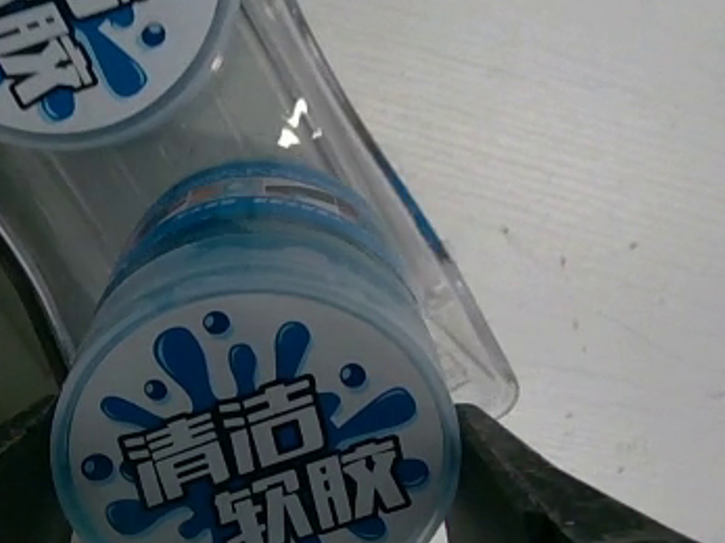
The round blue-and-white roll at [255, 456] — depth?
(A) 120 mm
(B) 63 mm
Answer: (A)
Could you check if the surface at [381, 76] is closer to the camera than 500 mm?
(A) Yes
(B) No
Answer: (A)
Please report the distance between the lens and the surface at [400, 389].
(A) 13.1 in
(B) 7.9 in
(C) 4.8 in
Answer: (C)
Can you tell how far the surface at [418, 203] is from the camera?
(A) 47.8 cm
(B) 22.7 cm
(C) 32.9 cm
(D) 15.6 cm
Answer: (B)
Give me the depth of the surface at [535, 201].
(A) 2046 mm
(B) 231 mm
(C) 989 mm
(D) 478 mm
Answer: (B)
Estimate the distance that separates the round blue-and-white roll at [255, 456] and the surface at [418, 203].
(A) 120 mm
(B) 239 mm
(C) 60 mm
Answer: (A)
